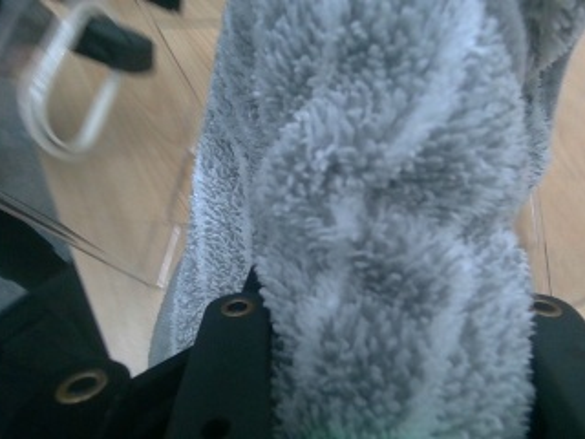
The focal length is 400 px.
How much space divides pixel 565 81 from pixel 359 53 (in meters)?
0.30

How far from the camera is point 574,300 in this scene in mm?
217

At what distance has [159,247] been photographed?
0.926ft

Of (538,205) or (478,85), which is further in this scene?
(538,205)

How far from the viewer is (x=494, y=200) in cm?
6.2

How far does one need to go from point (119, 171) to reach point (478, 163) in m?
0.30

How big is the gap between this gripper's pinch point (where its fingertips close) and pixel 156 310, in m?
0.19

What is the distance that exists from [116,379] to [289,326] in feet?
0.09

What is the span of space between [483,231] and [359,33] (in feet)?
0.12

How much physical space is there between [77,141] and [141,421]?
323 mm

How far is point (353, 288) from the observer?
64 mm

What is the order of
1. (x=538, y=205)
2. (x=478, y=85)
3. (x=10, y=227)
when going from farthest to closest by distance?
(x=10, y=227) > (x=538, y=205) > (x=478, y=85)

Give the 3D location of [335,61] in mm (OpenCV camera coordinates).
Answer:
(7, -26, 65)

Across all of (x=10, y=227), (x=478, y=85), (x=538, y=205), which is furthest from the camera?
(x=10, y=227)

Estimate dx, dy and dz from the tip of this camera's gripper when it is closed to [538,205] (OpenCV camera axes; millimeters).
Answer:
(141, -15, 133)

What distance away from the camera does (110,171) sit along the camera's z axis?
12.52 inches

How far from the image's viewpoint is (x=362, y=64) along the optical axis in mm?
63

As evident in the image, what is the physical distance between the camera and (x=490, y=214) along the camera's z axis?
0.206 feet

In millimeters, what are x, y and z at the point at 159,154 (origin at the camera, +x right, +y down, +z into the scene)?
(-101, -50, 316)

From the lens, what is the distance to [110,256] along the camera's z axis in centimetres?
28.6

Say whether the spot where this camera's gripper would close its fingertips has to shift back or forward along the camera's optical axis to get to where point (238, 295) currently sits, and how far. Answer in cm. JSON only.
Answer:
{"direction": "back", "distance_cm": 2.8}

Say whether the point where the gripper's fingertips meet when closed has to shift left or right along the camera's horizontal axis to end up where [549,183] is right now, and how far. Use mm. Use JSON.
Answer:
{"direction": "right", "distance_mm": 152}

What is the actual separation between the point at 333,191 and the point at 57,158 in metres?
0.33

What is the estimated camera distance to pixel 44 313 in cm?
38.4

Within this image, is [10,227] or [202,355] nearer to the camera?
[202,355]

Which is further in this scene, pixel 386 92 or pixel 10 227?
pixel 10 227

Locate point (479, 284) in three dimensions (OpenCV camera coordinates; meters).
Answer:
(0.030, 0.010, 0.060)
